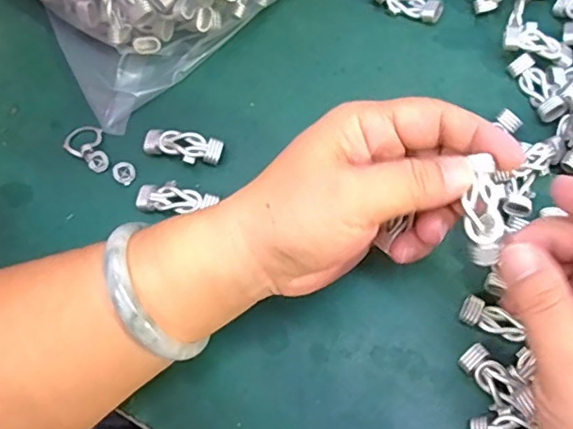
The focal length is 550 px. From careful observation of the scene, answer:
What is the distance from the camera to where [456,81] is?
0.336m

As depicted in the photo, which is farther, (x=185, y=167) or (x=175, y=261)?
(x=185, y=167)

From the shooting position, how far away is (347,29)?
1.176ft

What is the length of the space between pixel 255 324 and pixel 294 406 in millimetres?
48

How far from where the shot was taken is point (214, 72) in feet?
1.172

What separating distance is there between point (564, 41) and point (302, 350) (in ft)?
0.798

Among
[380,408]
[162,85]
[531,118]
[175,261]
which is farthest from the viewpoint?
[162,85]

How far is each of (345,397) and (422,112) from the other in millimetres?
148

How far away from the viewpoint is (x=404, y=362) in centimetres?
28.2

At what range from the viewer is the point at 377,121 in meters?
0.228

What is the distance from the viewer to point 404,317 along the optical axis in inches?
11.46

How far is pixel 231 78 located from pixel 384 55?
98 millimetres

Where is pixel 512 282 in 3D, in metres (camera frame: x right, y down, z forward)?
(0.087, 0.026, 0.205)

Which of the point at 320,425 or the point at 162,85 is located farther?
the point at 162,85

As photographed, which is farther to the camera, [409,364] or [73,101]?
[73,101]

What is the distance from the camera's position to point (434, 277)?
0.297 m

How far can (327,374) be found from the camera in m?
0.284

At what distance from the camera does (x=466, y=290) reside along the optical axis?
291mm

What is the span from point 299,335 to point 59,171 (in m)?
0.173

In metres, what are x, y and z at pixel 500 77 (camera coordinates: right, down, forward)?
(0.132, -0.085, 0.333)

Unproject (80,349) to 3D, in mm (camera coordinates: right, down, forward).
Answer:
(-88, 58, 245)

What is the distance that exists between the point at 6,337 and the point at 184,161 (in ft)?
0.438

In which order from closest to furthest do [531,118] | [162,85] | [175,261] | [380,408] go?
[175,261], [380,408], [531,118], [162,85]
